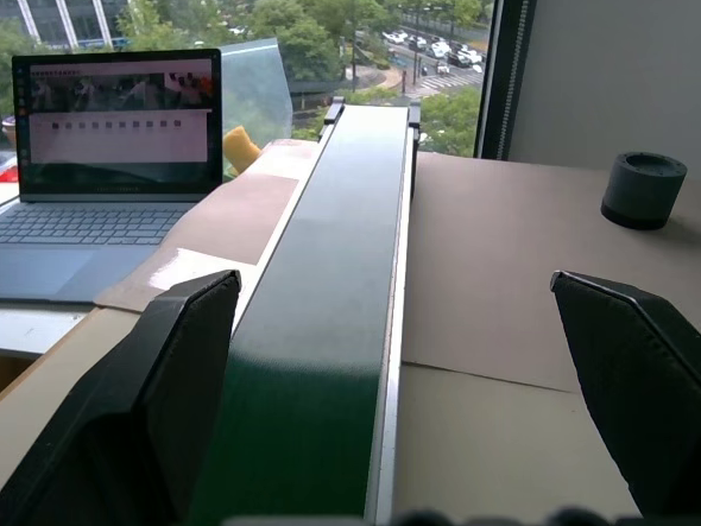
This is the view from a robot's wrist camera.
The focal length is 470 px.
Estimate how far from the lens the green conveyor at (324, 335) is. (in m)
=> 0.240 meters or so.
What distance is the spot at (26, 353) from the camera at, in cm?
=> 42.7 centimeters, roughly.
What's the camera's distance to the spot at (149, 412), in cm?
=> It's 6.2 centimeters away.
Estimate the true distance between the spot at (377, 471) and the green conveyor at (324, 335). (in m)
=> I get 0.081 meters.
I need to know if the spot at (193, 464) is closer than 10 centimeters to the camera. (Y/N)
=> Y
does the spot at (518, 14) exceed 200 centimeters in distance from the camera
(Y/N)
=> N
